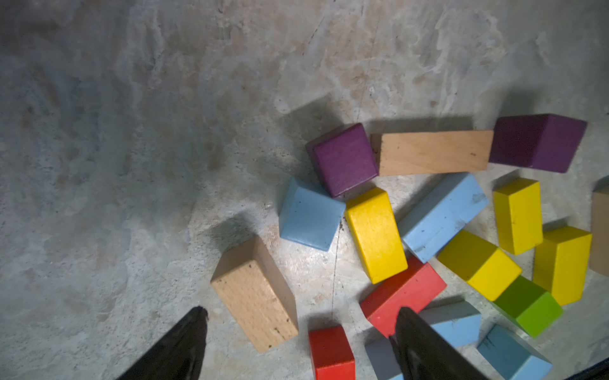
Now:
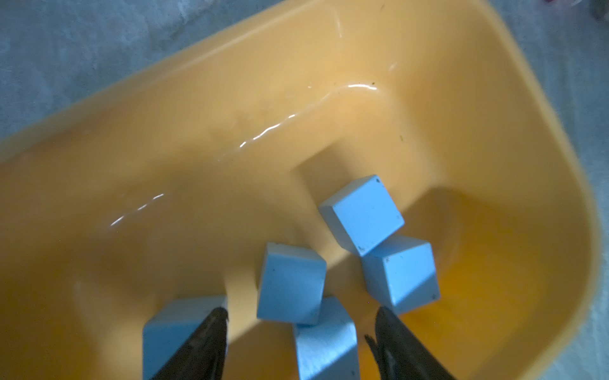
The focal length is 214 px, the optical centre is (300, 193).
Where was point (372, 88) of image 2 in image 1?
out of view
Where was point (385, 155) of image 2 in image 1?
out of view
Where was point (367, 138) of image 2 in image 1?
out of view
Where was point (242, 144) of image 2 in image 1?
out of view
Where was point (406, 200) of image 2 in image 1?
out of view
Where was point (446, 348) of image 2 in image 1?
out of view
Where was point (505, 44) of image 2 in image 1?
out of view
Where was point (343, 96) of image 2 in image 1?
out of view
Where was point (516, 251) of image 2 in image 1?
out of view
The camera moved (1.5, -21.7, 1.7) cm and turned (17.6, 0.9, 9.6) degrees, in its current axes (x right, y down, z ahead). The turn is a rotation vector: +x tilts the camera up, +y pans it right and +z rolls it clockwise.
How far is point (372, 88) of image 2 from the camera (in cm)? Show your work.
Same point in image 1: out of view, so can't triangulate
Depth ~ 14.7 cm
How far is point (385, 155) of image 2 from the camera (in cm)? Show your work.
Same point in image 1: out of view, so can't triangulate
Depth ~ 14.8 cm
